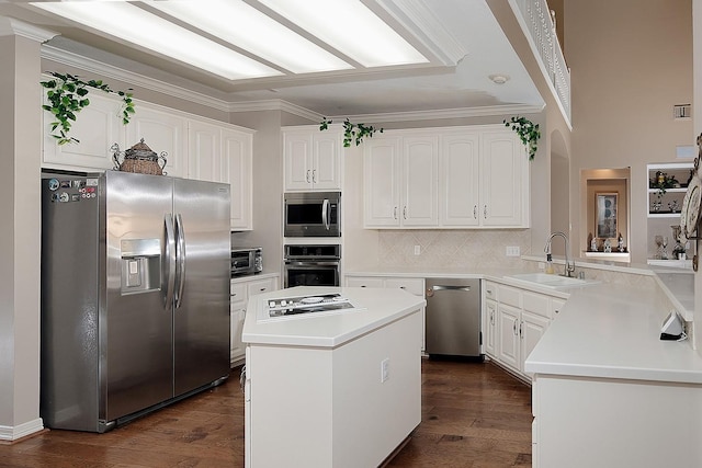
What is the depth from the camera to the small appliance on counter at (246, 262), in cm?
600.0
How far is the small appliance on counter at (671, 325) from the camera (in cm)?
258.7
